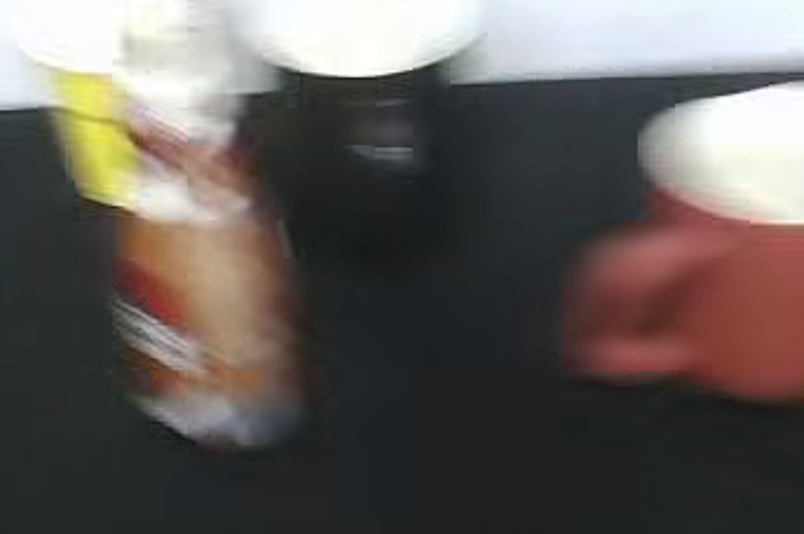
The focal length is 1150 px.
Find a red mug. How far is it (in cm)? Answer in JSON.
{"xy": [774, 272], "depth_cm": 31.0}
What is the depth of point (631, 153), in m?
0.425
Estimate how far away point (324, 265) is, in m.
0.412
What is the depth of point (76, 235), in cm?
45.0
